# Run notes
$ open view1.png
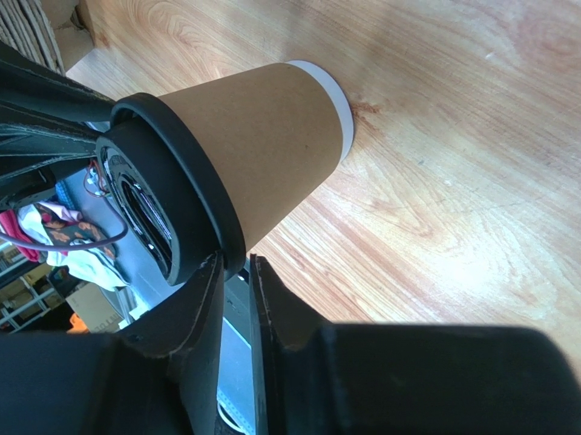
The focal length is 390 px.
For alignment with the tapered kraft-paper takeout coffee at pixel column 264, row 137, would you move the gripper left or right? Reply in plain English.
The tapered kraft-paper takeout coffee at pixel column 264, row 137 lies to the gripper's right.
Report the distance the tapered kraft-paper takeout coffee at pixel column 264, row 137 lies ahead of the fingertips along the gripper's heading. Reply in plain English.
The gripper's remaining advance to be level with the tapered kraft-paper takeout coffee at pixel column 264, row 137 is 1.9 inches.
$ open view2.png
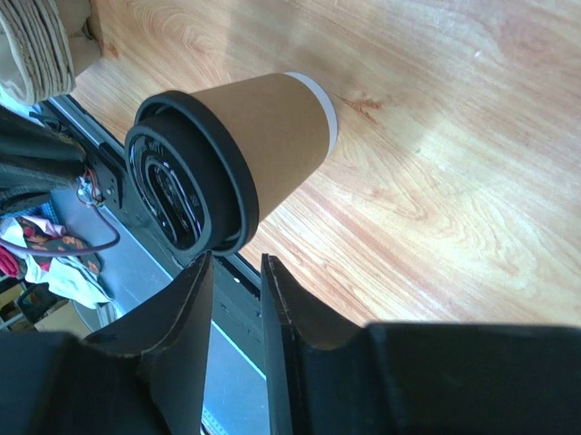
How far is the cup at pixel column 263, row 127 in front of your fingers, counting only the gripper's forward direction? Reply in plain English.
Along where the gripper points, the separation between its tips and the cup at pixel column 263, row 127 is 2.6 inches.
